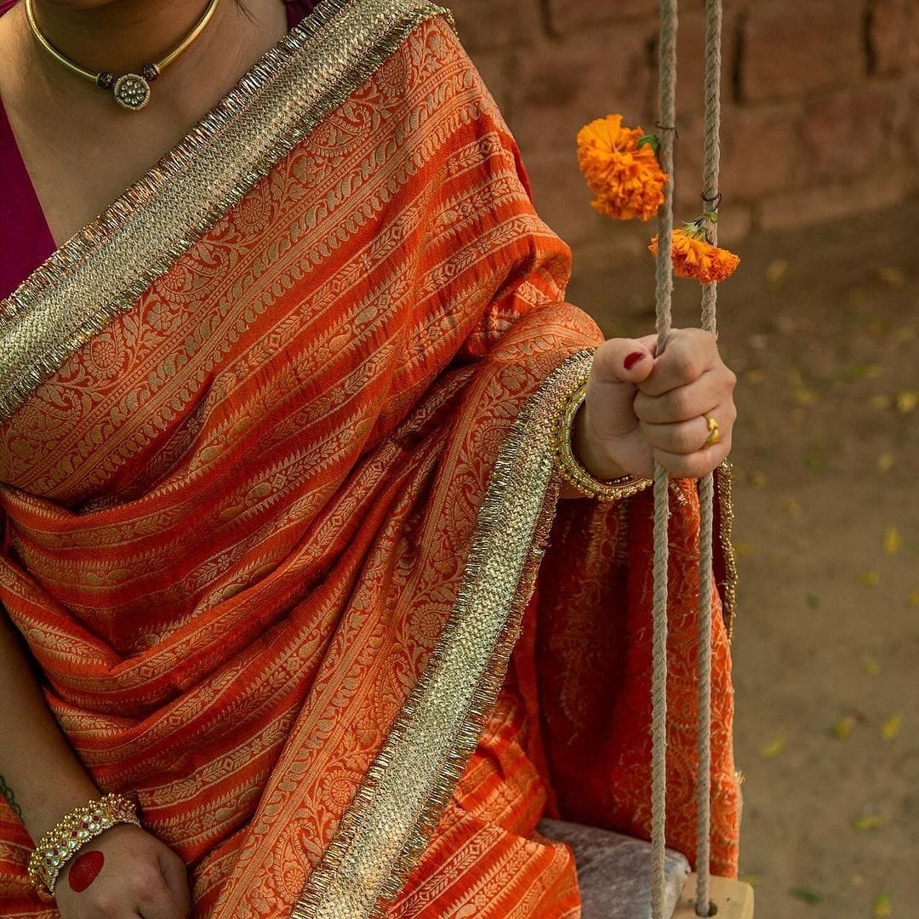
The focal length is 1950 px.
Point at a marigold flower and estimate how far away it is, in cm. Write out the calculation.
Pixel: (620, 169)
Edges: (594, 122), (647, 219)
Apparent size = sqrt((647 - 594)**2 + (219 - 122)**2) = 111 px
Physical size ~ 6.3 cm
Distance = focal length * physical size / apparent size = 1950 * 6.3 / 111 = 110.7 cm
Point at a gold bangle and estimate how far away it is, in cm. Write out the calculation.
Pixel: (577, 469)
Edges: (558, 413), (615, 500)
Apparent size = sqrt((615 - 558)**2 + (500 - 413)**2) = 104 px
Physical size ~ 6.7 cm
Distance = focal length * physical size / apparent size = 1950 * 6.7 / 104 = 125.6 cm
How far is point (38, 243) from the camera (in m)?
1.326
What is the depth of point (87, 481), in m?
1.329
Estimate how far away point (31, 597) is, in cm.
138.1
